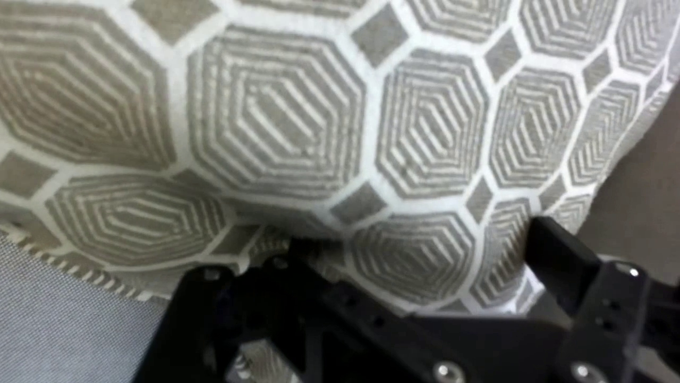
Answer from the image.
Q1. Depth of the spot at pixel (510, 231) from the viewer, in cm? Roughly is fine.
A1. 14 cm.

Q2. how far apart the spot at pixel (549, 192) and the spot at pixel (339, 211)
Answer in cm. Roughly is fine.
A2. 9 cm.

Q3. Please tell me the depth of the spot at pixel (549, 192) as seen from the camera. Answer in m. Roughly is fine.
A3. 0.15 m.

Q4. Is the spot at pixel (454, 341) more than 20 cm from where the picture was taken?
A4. No.

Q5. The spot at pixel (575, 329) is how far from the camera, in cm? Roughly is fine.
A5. 8 cm.

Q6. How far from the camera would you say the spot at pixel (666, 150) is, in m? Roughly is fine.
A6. 0.26 m.

